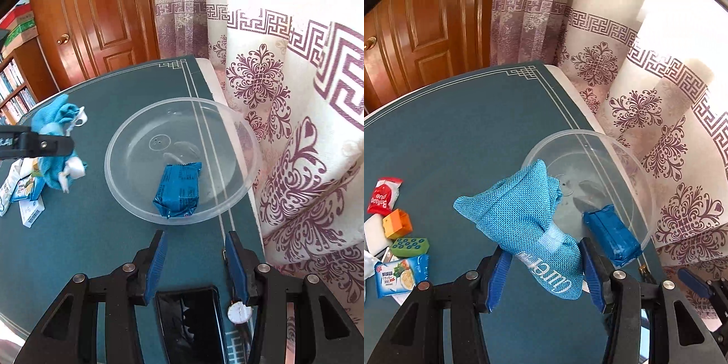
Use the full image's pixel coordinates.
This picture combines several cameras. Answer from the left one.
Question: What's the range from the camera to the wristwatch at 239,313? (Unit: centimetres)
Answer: I'd say 15.0 cm.

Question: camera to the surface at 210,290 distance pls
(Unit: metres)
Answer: It's 0.166 m away.

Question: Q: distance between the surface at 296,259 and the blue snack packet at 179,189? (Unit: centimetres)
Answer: ~14.5 cm

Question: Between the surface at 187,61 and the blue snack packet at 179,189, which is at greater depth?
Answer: The surface at 187,61 is farther.

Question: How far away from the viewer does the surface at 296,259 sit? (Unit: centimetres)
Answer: I'd estimate 12.7 cm.

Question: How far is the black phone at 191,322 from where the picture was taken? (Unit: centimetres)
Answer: The depth is 15.0 cm.

